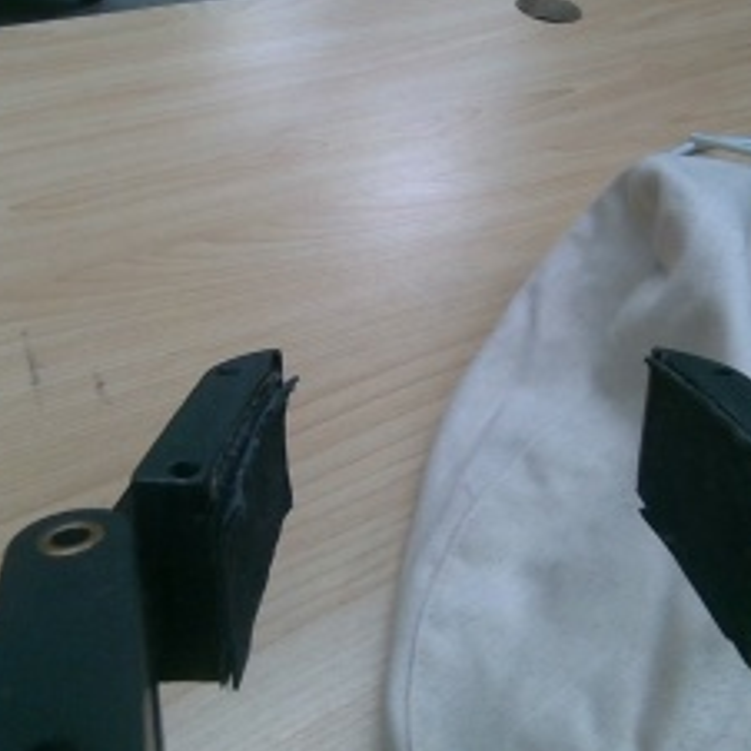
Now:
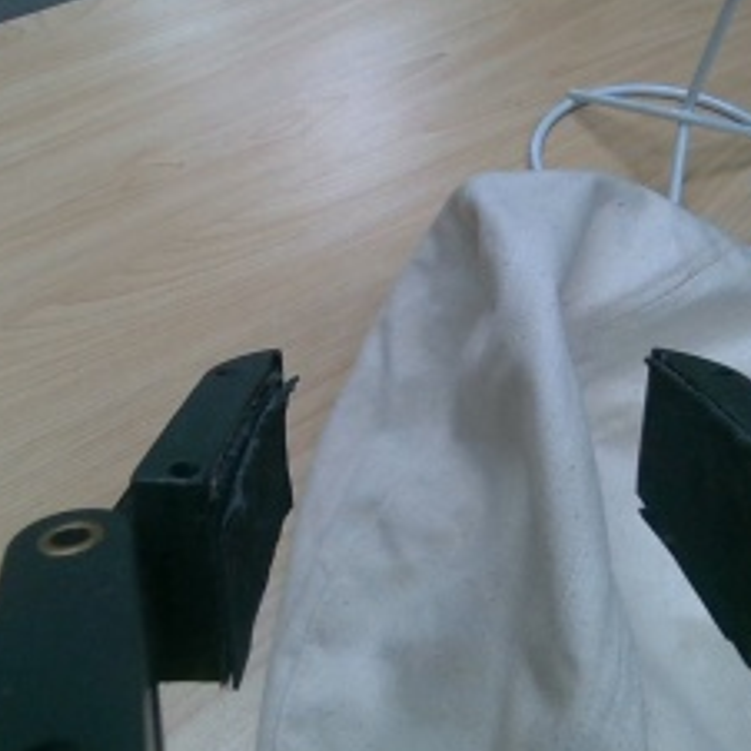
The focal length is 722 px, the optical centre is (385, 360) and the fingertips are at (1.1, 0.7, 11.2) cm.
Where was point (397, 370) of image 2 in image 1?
[542, 331]
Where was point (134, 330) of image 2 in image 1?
[276, 274]
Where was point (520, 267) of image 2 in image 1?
[709, 222]
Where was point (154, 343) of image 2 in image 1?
[294, 288]
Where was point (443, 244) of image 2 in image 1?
[602, 220]
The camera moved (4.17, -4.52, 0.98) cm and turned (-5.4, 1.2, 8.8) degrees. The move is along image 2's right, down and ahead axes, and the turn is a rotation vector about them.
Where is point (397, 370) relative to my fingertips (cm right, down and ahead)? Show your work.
Same point in image 1: (542, 331)
Lens distortion: small
With the camera's turn undone = (542, 331) rotated by (5.4, -1.2, -8.8) degrees = (516, 240)
Disparity in y = 240 − 370 = -130 px
Pixels from centre = 240 − 360 = -120 px
Depth = (focal length × move down − pixels from centre × move ahead) ÷ disparity = (722 × (-4.52) − (-120) × 0.98) ÷ (-130) = (-3263.44 − (-117.6)) ÷ (-130) = -3145.84 ÷ (-130) = 24.2 cm
Right of the camera = (x − centre x) × depth ÷ focal length = (397 − 385) × 24.2 ÷ 722 = 0.4 cm
Down from the camera = (y − centre y) × depth ÷ focal length = (370 − 360) × 24.2 ÷ 722 = 0.3 cm
Offset = (right, down, depth) − fingertips = (0.4, 0.3, 24.2) − (1.1, 0.7, 11.2) = (-0.7, -0.4, 13.0) cm
Between the fingers? no
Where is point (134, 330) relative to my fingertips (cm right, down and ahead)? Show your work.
Same point in image 1: (276, 274)
Lens distortion: small
With the camera's turn undone = (276, 274) rotated by (5.4, -1.2, -8.8) degrees = (241, 223)
Disparity in x = 241 − 134 = 107 px
Pixels from centre = 241 − 385 = -144 px
Depth = (focal length × move right − pixels from centre × move ahead) ÷ disparity = (722 × 4.17 − (-144) × 0.98) ÷ 107 = (3010.74 − (-141.12)) ÷ 107 = 3151.86 ÷ 107 = 29.5 cm
Right of the camera = (x − centre x) × depth ÷ focal length = (134 − 385) × 29.5 ÷ 722 = -10.3 cm
Down from the camera = (y − centre y) × depth ÷ focal length = (330 − 360) × 29.5 ÷ 722 = -1.2 cm
Offset = (right, down, depth) − fingertips = (-10.3, -1.2, 29.5) − (1.1, 0.7, 11.2) = (-11.4, -1.9, 18.3) cm
Between the fingers? no
